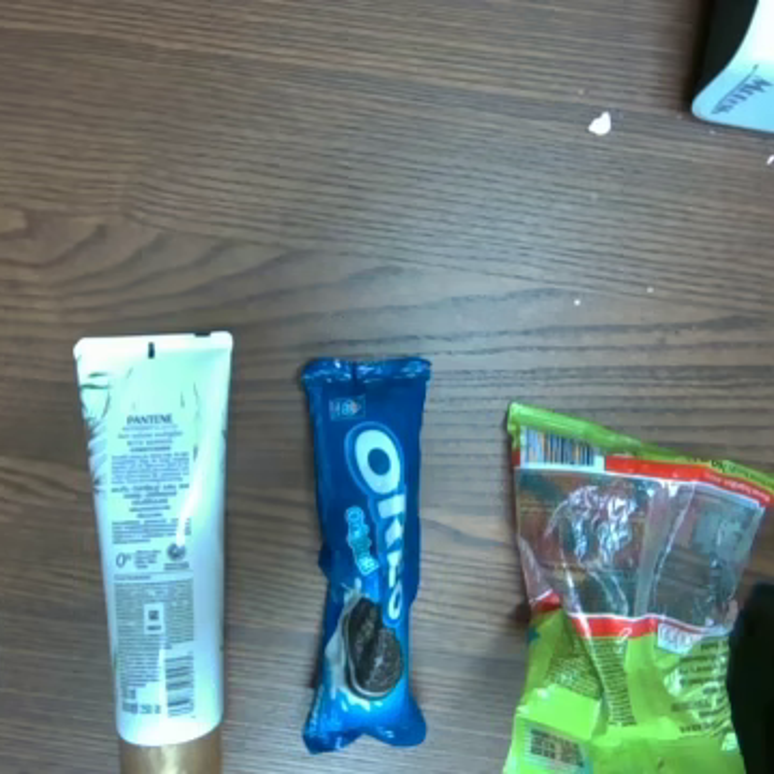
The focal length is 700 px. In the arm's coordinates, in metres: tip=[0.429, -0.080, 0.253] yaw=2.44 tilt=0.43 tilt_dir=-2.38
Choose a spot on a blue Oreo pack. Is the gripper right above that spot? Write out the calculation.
Blue Oreo pack: at (364, 396)
Going straight down, the gripper lands at: (326, 445)
Error right in the picture ≈ 0.017 m
Error up in the picture ≈ 0.023 m
Picture right, in the arm's axes = (cos(yaw), sin(yaw)) = (cos(2.44), sin(2.44)) = (-0.764, 0.645)
Picture up, in the arm's axes = (-sin(yaw), cos(yaw)) = (-0.645, -0.764)
Move = error right × picture right + error up × picture up = 0.017 × (-0.764, 0.645) + 0.023 × (-0.645, -0.764) = (-0.028, -0.007) m
Goal = tip + move = (0.429, -0.080) + (-0.028, -0.007) = (0.401, -0.087) m
Distance to move = √((-0.028)² + (-0.007)²) = 0.029 m
Lined up (within 0.02 m)? 0.029 ≥ 0.02, so no
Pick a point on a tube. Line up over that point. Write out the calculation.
Tube: at (155, 377)
Going straight down, the gripper lands at: (326, 445)
Error right in the picture ≈ -0.083 m
Error up in the picture ≈ 0.030 m
Picture right, in the arm's axes = (cos(yaw), sin(yaw)) = (cos(2.44), sin(2.44)) = (-0.764, 0.645)
Picture up, in the arm's axes = (-sin(yaw), cos(yaw)) = (-0.645, -0.764)
Move = error right × picture right + error up × picture up = -0.083 × (-0.764, 0.645) + 0.030 × (-0.645, -0.764) = (0.044, -0.076) m
Goal = tip + move = (0.429, -0.080) + (0.044, -0.076) = (0.473, -0.156) m
Distance to move = √(0.044² + (-0.076)²) = 0.088 m
Lined up already (within 0.02 m)? 0.088 ≥ 0.02, so no
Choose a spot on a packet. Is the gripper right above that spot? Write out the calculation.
Packet: at (637, 514)
Going straight down, the gripper lands at: (326, 445)
Error right in the picture ≈ 0.154 m
Error up in the picture ≈ -0.035 m
Picture right, in the arm's axes = (cos(yaw), sin(yaw)) = (cos(2.44), sin(2.44)) = (-0.764, 0.645)
Picture up, in the arm's axes = (-sin(yaw), cos(yaw)) = (-0.645, -0.764)
Move = error right × picture right + error up × picture up = 0.154 × (-0.764, 0.645) + (-0.035) × (-0.645, -0.764) = (-0.095, 0.126) m
Goal = tip + move = (0.429, -0.080) + (-0.095, 0.126) = (0.334, 0.046) m
Distance to move = √((-0.095)² + 0.126²) = 0.158 m
Lined up (within 0.02 m)? 0.158 ≥ 0.02, so no
